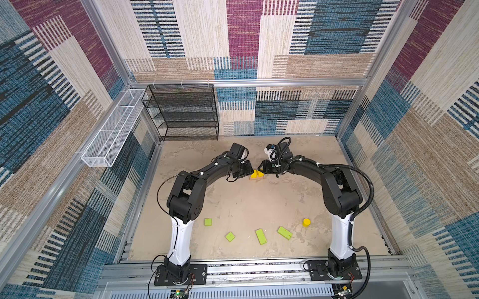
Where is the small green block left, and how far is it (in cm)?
(208, 221), 87.3 cm
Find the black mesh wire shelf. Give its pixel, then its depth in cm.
(179, 112), 112.2 cm
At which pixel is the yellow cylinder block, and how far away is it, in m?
(306, 221), 0.857 m
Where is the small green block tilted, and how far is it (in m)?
(229, 236), 0.834 m
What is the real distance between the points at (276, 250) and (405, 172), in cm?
61.9
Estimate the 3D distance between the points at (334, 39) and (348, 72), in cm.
19.8
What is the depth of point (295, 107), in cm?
111.6
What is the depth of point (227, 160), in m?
0.736
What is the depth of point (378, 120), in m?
0.913
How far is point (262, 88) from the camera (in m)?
1.012
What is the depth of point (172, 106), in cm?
108.8
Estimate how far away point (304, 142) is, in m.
1.201
